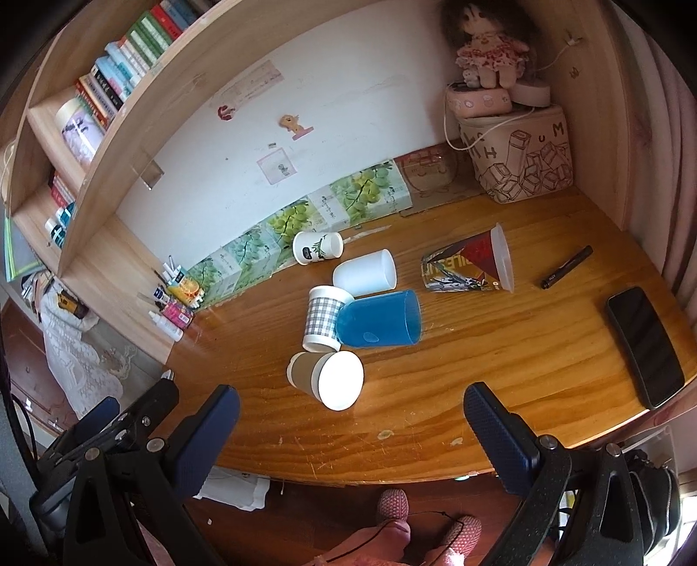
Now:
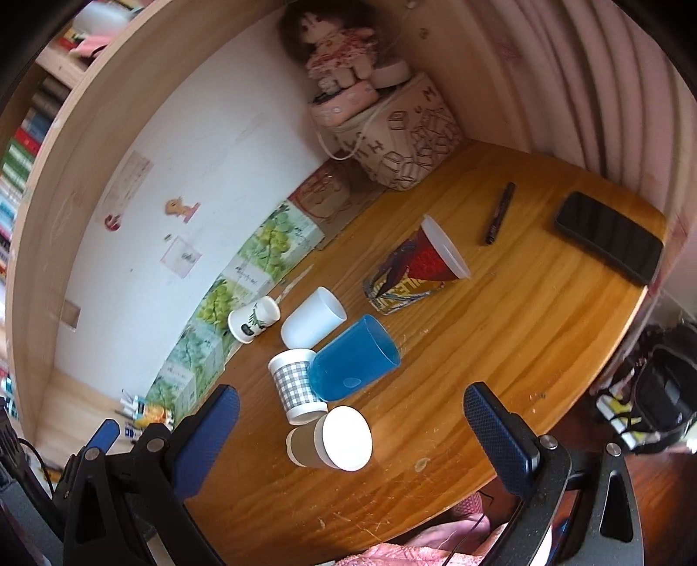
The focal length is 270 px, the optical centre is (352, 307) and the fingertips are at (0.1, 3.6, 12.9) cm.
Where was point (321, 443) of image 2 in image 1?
[317, 374]
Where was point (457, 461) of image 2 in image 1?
[413, 448]
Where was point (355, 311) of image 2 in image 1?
[404, 283]
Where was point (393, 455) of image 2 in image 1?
[368, 414]
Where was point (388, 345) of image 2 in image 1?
[415, 325]
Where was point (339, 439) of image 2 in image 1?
[334, 378]
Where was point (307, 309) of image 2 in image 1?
[366, 262]
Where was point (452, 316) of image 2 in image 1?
[480, 329]
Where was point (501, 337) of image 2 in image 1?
[507, 369]
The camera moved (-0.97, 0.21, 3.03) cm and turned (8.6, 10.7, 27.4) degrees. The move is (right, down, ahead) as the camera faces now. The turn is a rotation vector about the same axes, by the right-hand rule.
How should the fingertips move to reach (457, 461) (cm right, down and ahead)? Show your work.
Same point in image 1: (413, 448)
Lens distortion: too large to triangulate
Depth by eye ≈ 21.2 cm
Right of the camera ≈ 9.9 cm
Down from the camera ≈ 14.6 cm
Offset = (right, down, depth) - fingertips = (9.9, 14.6, 21.2) - (0.1, 3.6, 12.9) = (9.8, 11.0, 8.3) cm
Between the fingers? no
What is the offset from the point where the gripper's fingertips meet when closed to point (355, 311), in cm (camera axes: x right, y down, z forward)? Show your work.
Same point in image 1: (404, 283)
Lens distortion: small
Corrected for the turn = (404, 283) rotated by (-8.6, -10.7, -27.4) degrees = (348, 313)
Parallax in x = 348 - 355 = -7 px, too small to triangulate
Depth by eye ≈ 38.3 cm
Right of the camera = (x - centre x) × depth / focal length = (355 - 352) × 38.3 / 270 = 0.4 cm
Down from the camera = (y - centre y) × depth / focal length = (311 - 307) × 38.3 / 270 = 0.6 cm
Offset = (right, down, depth) - fingertips = (0.4, 0.6, 38.3) - (0.1, 3.6, 12.9) = (0.3, -3.0, 25.4) cm
Between the fingers? no
